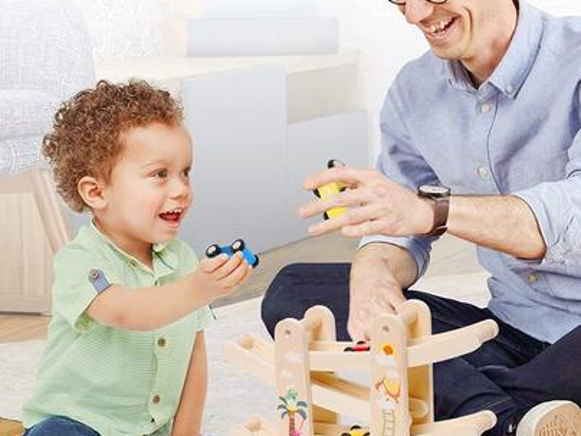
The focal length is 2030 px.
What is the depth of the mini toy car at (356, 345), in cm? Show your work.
Opposite edges: (344, 347), (369, 345)
Real size ≈ 2.7 cm
Size in the image = √((369 − 344)² + (347 − 345)²) = 25 px
Distance from the camera = focal length × real size / size in the image = 2030 × 2.7 / 25 = 219.2 cm
